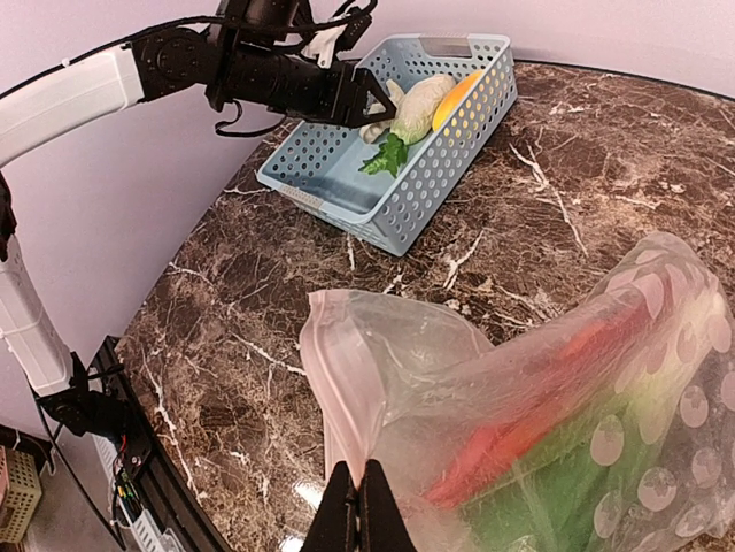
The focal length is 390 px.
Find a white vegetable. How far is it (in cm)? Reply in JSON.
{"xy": [411, 125], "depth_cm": 44.9}
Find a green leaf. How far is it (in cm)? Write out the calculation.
Location: (392, 155)
Endpoints: (375, 174), (403, 142)
Size in the image = √((403 - 375)² + (174 - 142)²) = 43 px
True size ≈ 5.3 cm
Distance = focal length · true size / size in the image = 390 · 5.3 / 43 = 48.1 cm
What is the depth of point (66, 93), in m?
0.24
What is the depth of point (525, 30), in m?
0.44
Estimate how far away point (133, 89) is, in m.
0.27
